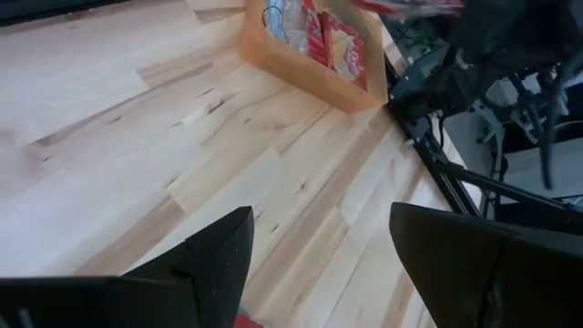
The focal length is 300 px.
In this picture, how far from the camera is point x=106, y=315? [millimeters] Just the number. 37
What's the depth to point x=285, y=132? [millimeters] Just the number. 421
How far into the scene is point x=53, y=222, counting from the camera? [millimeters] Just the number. 236
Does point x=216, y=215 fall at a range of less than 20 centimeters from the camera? No
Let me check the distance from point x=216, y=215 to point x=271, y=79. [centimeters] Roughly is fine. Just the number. 22
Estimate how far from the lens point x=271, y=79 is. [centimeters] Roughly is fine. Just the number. 43
